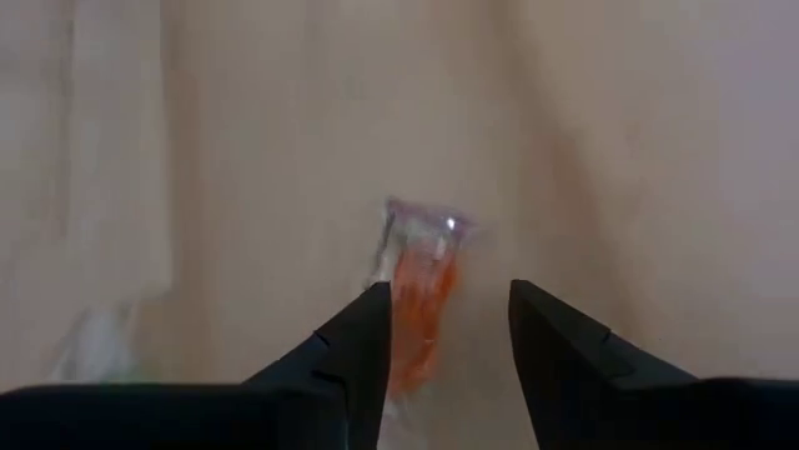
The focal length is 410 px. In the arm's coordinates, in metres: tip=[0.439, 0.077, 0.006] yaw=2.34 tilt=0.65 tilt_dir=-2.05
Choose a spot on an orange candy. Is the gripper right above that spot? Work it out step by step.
Orange candy: at (418, 300)
Spot straight below the gripper: (448, 299)
Gap right in the picture ≈ -0.010 m
Gap up in the picture ≈ 0.000 m
Picture right, in the arm's axes = (cos(yaw), sin(yaw)) = (cos(2.34), sin(2.34)) = (-0.696, 0.718)
Picture up, in the arm's axes = (-sin(yaw), cos(yaw)) = (-0.718, -0.696)
Move = gap right × picture right + gap up × picture up = -0.010 × (-0.696, 0.718) + 0.000 × (-0.718, -0.696) = (0.007, -0.007) m
Target = tip + move = (0.439, 0.077) + (0.007, -0.007) = (0.446, 0.070) m
Distance to move = √(0.007² + (-0.007)²) = 0.010 m
Lined up (within 0.02 m)? 0.010 < 0.02, so yes
